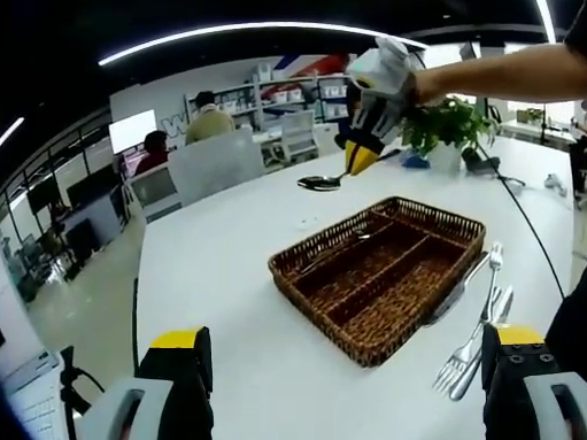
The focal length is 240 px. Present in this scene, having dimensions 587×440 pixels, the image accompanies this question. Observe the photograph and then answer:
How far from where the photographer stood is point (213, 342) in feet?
1.080

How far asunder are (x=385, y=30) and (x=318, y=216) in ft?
18.160

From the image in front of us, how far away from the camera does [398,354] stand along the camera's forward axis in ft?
0.831

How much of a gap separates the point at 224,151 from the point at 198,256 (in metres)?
0.697

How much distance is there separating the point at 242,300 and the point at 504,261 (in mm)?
497

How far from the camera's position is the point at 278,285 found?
1.347 feet

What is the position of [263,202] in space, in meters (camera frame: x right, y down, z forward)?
(-0.103, -0.059, 0.830)

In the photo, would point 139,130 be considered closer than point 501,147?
No

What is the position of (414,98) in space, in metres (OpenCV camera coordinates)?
(0.160, -0.173, 0.277)

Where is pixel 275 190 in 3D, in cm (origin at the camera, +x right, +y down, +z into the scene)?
(-7.2, -11.5, 93.5)

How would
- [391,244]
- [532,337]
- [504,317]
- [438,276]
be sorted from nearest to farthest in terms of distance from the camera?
[532,337]
[504,317]
[438,276]
[391,244]

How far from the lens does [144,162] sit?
169.0 cm

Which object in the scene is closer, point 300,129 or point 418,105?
point 418,105

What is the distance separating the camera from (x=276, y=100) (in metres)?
4.526

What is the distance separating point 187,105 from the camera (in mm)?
4065

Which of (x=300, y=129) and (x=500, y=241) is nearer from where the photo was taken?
(x=500, y=241)

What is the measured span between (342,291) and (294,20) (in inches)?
184.75

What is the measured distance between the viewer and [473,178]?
68.5 cm

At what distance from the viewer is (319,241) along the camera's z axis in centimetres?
47.6

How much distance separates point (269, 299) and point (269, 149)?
295.3cm

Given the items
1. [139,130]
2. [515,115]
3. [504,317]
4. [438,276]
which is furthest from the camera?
[515,115]

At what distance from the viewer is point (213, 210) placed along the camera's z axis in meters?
0.877

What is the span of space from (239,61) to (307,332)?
5.256 meters
